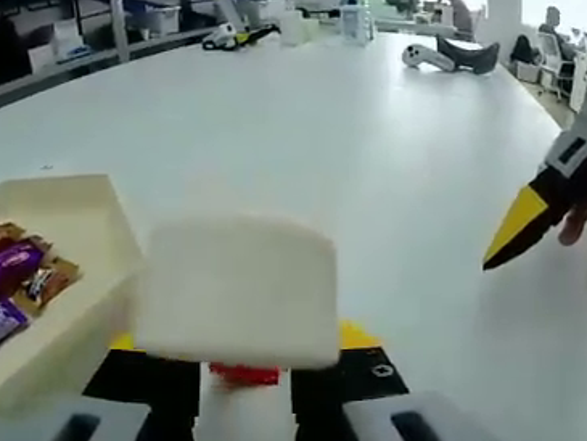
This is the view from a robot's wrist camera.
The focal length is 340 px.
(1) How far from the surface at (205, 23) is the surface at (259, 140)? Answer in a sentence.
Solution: Measured point to point, the surface at (259, 140) and the surface at (205, 23) are 3.29 metres apart.
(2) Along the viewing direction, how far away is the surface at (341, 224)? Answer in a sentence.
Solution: The surface at (341, 224) has a depth from the camera of 0.23 metres.
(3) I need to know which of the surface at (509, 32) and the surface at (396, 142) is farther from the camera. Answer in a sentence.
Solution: Of the surface at (509, 32) and the surface at (396, 142), the more distant from the viewpoint is the surface at (509, 32).
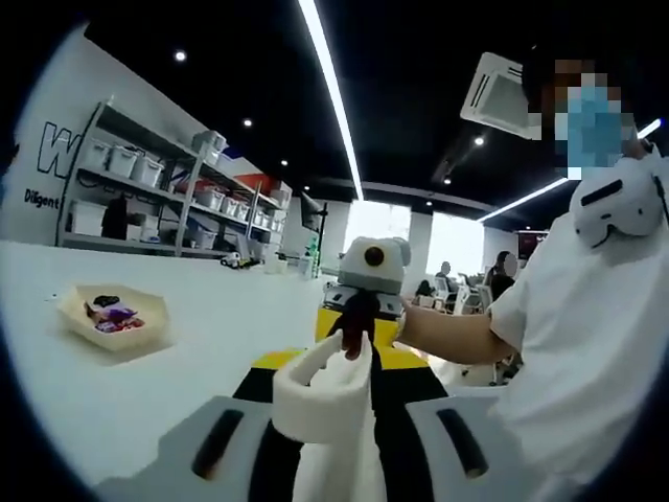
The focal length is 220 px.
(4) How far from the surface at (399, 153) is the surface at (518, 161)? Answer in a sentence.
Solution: Measured point to point, the surface at (518, 161) and the surface at (399, 153) are 2.16 metres apart.
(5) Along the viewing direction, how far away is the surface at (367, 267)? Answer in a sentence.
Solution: The surface at (367, 267) has a depth from the camera of 0.24 metres.
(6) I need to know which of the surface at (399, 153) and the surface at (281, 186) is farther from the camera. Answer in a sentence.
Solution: Of the surface at (399, 153) and the surface at (281, 186), the more distant from the viewpoint is the surface at (281, 186).
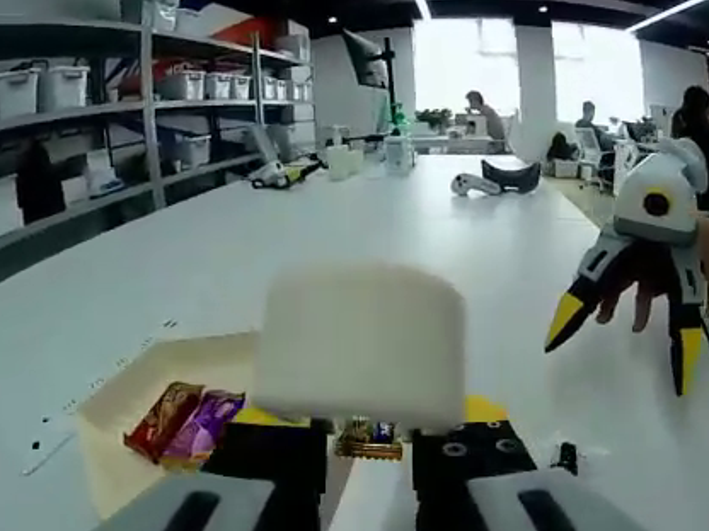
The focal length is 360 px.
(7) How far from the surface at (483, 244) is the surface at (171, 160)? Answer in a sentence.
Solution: Measured point to point, the surface at (171, 160) and the surface at (483, 244) are 2.61 metres apart.
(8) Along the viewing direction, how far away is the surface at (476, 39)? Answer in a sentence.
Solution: The surface at (476, 39) has a depth from the camera of 4.52 metres.
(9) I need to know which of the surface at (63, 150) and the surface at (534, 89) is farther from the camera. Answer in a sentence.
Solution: Of the surface at (63, 150) and the surface at (534, 89), the more distant from the viewpoint is the surface at (534, 89).
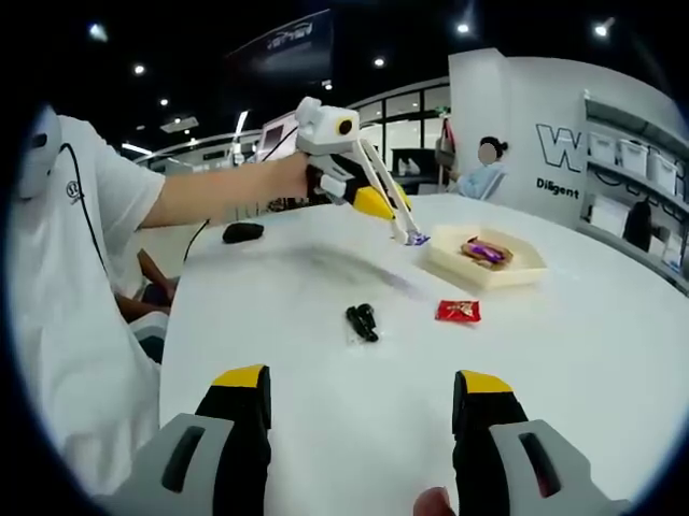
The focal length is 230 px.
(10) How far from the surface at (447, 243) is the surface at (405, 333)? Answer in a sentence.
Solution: Measured point to point, the surface at (405, 333) and the surface at (447, 243) are 0.24 metres apart.
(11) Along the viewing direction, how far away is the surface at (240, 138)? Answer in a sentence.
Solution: The surface at (240, 138) has a depth from the camera of 4.11 metres.
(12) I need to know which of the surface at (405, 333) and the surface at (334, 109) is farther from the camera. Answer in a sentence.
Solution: Of the surface at (405, 333) and the surface at (334, 109), the more distant from the viewpoint is the surface at (334, 109).
